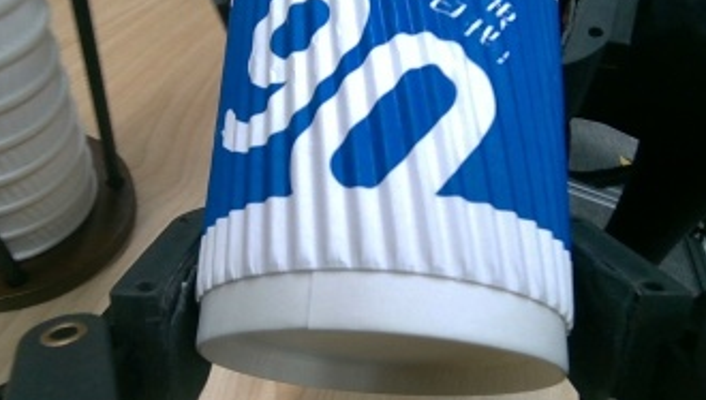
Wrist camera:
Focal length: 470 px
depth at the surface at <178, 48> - 13.3 inches.
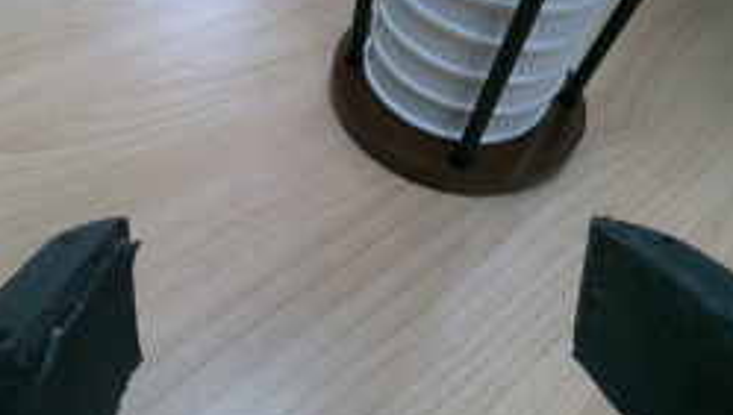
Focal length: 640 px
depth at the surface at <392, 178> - 9.9 inches.
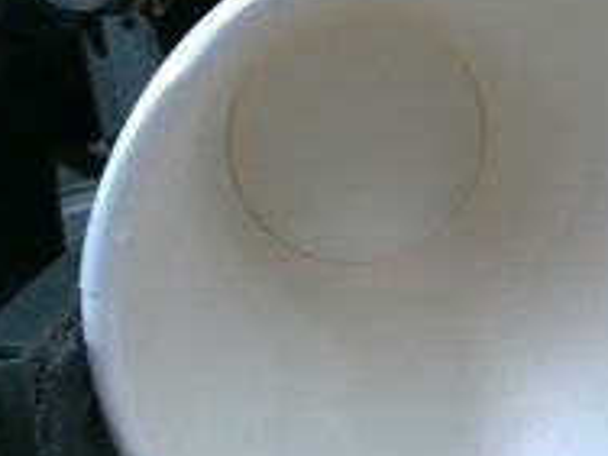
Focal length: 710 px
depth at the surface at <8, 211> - 17.0 inches.
